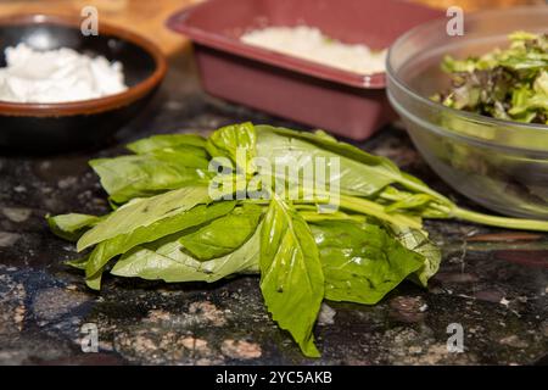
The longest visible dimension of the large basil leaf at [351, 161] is 105 millimetres.
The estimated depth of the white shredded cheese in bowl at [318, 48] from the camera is 848 millimetres.
